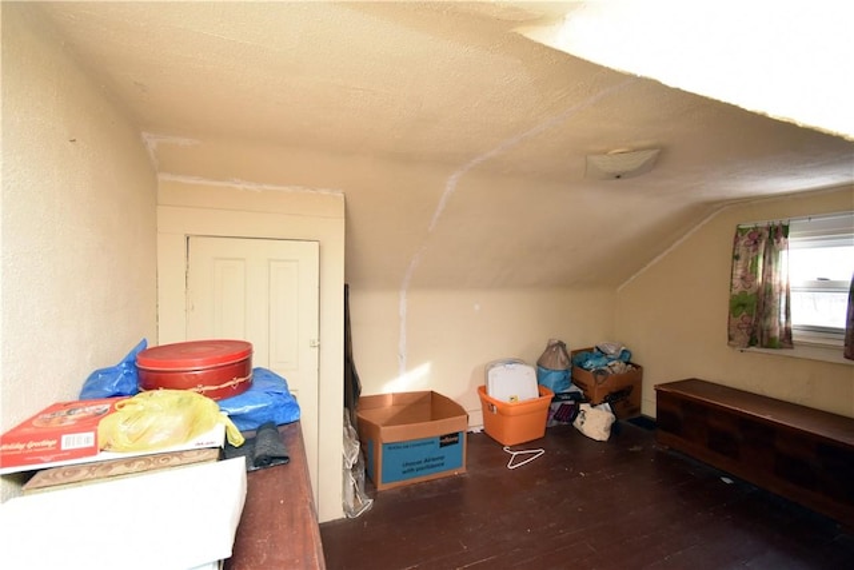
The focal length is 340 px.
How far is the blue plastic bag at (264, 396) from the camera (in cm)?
99.4
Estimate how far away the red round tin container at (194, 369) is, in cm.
93.9
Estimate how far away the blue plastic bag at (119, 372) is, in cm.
92.6
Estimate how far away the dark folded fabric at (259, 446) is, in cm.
82.8
